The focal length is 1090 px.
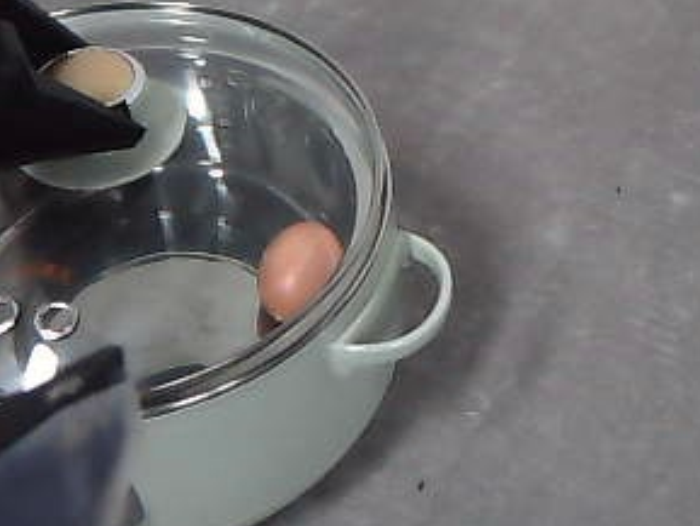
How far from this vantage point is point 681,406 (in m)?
0.581

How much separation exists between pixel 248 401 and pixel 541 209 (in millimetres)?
281

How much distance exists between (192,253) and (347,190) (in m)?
0.126

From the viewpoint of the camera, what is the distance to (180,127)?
48.6cm

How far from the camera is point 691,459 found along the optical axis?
561 mm

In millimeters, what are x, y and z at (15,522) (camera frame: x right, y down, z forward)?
(-30, 23, 109)

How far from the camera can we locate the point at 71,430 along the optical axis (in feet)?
0.380

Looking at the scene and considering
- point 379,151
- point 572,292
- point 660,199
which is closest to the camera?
point 379,151

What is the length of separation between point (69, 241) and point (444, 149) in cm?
23.5

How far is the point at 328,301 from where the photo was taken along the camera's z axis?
0.466 metres

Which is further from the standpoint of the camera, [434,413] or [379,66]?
[379,66]

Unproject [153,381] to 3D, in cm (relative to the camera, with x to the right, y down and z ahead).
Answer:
(-9.1, 5.5, 54.6)

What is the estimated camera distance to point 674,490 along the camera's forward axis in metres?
0.551

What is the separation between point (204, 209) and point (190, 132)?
0.051 metres

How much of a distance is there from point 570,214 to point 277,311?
21.2cm

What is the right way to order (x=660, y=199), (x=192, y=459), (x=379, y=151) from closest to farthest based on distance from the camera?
(x=192, y=459) → (x=379, y=151) → (x=660, y=199)

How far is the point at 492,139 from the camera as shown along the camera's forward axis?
2.319 ft

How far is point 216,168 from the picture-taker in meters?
0.592

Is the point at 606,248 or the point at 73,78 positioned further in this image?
the point at 606,248

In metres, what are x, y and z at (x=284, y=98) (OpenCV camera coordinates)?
(-0.032, -0.082, 0.547)

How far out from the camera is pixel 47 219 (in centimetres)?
60.6

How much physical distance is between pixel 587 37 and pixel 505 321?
0.844ft

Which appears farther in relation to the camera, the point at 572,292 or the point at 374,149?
the point at 572,292
